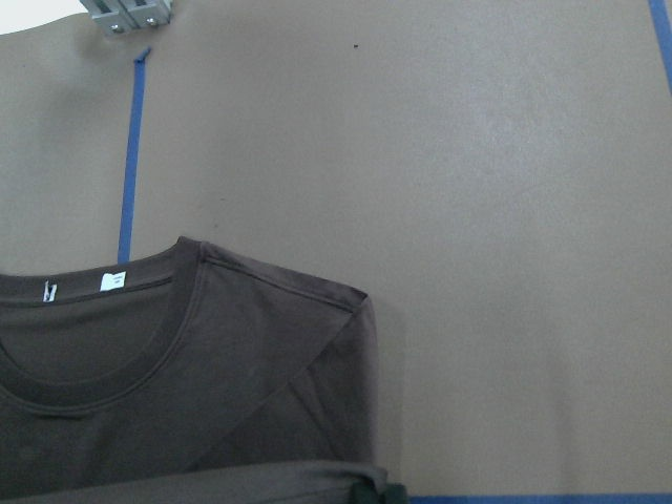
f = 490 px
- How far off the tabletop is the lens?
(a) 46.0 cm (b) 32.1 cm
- (b) 32.1 cm
